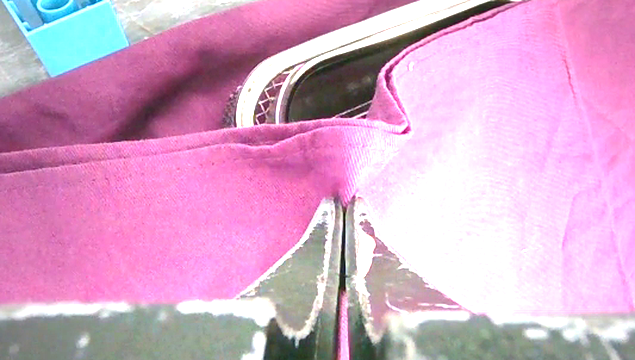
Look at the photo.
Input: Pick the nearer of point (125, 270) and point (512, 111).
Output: Point (125, 270)
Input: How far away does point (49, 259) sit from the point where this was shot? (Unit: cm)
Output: 19.1 cm
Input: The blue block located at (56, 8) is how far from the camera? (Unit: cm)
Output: 20.4 cm
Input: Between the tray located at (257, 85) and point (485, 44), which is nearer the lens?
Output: The tray located at (257, 85)
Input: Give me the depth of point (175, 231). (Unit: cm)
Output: 19.4 cm
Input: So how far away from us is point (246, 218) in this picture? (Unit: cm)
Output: 19.4 cm
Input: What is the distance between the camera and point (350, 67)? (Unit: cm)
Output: 22.4 cm
